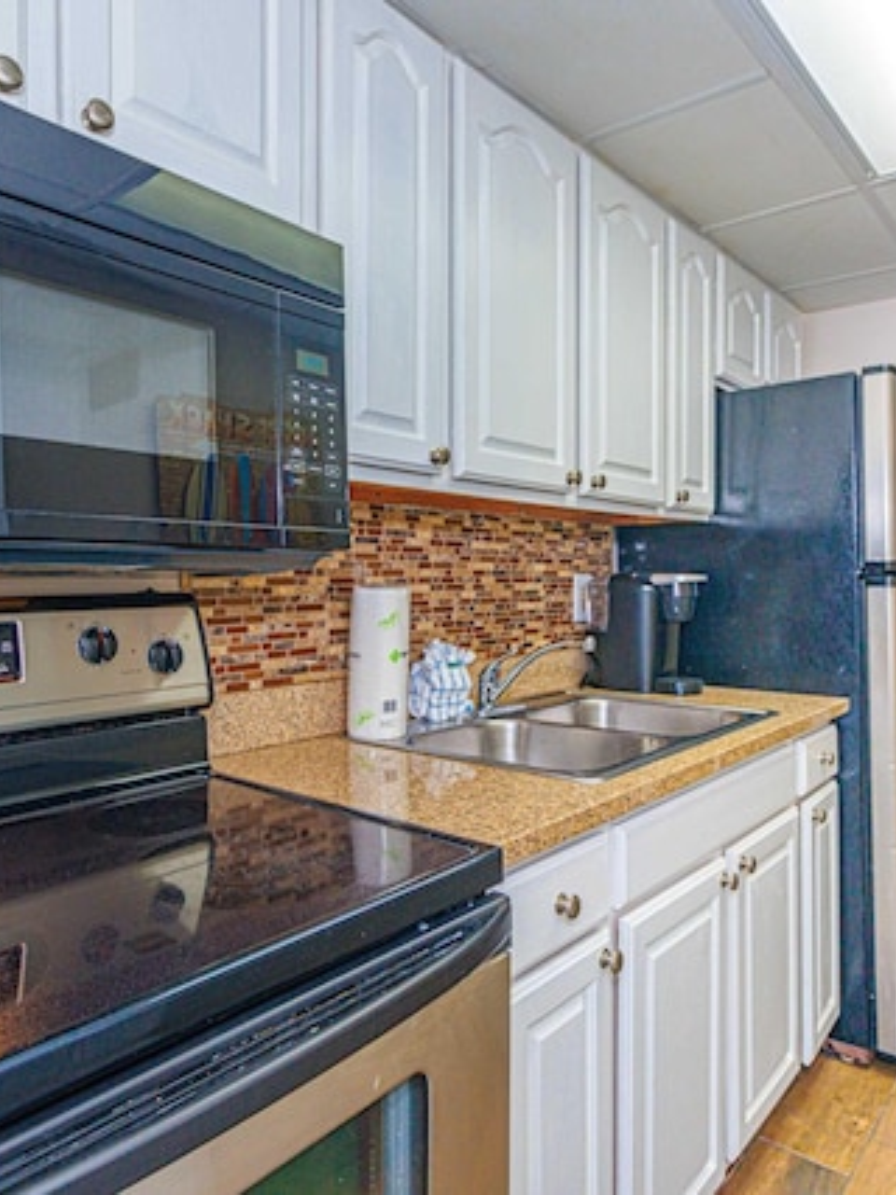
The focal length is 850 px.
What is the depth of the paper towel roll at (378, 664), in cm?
157.9
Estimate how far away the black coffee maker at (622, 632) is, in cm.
219.3
